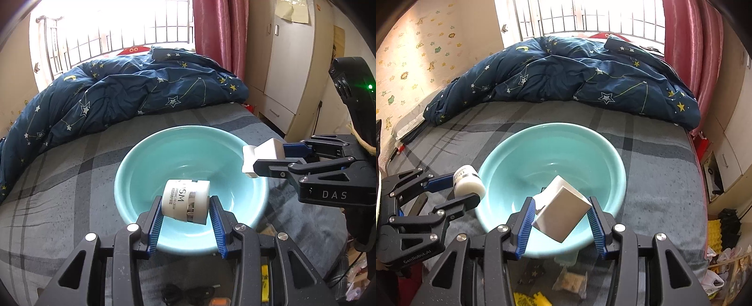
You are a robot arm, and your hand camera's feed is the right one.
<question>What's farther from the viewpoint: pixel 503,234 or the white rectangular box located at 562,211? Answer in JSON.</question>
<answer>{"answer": "white rectangular box located at 562,211"}</answer>
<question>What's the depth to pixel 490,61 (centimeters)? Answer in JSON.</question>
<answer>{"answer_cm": 53}</answer>
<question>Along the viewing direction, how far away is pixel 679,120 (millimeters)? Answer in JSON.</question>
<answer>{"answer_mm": 370}</answer>
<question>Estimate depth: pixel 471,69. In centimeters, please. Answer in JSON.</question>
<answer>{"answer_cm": 54}</answer>
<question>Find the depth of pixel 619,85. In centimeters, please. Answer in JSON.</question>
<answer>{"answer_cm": 40}</answer>
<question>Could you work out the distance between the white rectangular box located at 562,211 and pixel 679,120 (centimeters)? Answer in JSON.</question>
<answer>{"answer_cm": 53}</answer>
